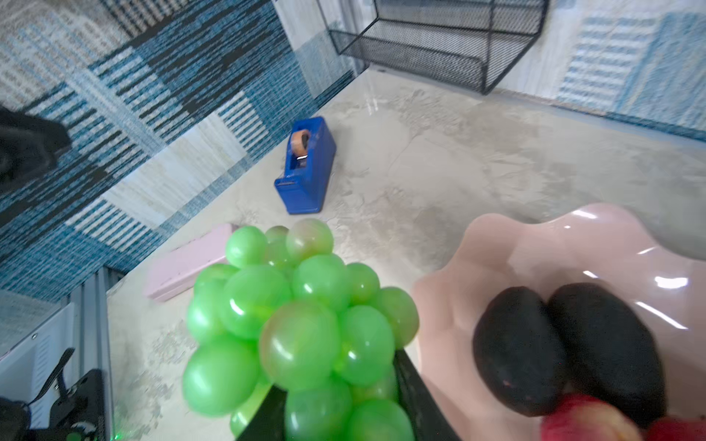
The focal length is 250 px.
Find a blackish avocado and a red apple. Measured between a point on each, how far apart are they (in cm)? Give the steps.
Blackish avocado: at (518, 350), depth ≈ 18.6 cm
Red apple: at (584, 418), depth ≈ 16.2 cm
Offset across the image ≈ 4.1 cm
Depth offset = 18.6 − 16.2 = 2.4 cm
Distance = √(offset across the image² + depth offset²) = √(4.1² + 2.4²) = 4.8 cm
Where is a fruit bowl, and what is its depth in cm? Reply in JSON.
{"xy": [594, 245], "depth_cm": 21.8}
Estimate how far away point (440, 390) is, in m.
0.20
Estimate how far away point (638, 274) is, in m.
0.20
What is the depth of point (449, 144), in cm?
39.6
